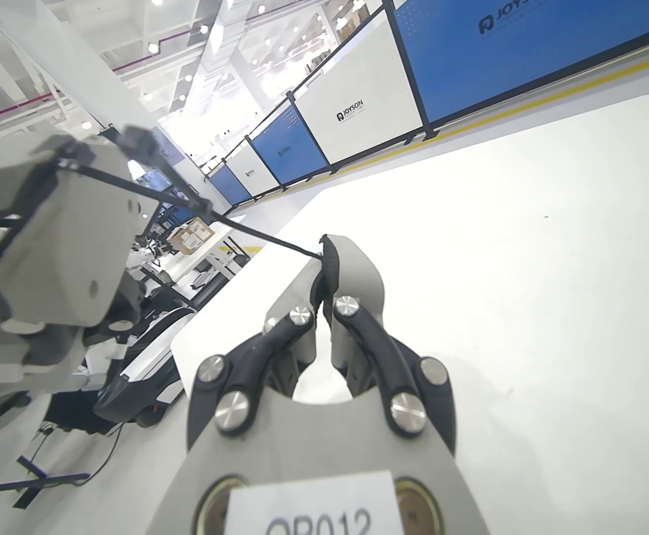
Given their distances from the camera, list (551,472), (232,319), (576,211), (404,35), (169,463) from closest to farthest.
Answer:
1. (551,472)
2. (576,211)
3. (232,319)
4. (169,463)
5. (404,35)

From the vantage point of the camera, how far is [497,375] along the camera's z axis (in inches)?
6.27

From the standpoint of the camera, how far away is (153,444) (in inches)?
48.18

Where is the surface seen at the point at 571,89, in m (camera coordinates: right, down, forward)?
(1.413, -0.983, 1.374)

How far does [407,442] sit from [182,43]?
593.6 centimetres

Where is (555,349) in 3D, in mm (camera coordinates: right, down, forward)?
(146, 66, 152)

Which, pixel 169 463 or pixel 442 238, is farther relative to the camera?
pixel 169 463

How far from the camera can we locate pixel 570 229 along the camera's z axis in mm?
203

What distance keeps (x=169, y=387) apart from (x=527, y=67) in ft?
9.840

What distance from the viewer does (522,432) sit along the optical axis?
13.4 cm

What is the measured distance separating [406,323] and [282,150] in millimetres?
3285

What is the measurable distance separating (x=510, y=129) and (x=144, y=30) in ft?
16.906

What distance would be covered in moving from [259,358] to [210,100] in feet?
19.473

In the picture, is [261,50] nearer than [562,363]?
No

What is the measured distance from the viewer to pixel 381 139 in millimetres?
2321

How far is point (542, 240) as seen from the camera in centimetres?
21.0

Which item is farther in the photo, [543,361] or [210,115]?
[210,115]

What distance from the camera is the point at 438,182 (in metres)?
0.373

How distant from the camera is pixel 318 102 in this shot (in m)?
2.337

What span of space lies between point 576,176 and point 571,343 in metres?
0.191

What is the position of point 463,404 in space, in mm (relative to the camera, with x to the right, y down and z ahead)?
(86, 107, 158)

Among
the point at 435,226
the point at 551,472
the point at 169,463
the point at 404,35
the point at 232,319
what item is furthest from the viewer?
the point at 404,35

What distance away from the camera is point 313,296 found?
0.099 m
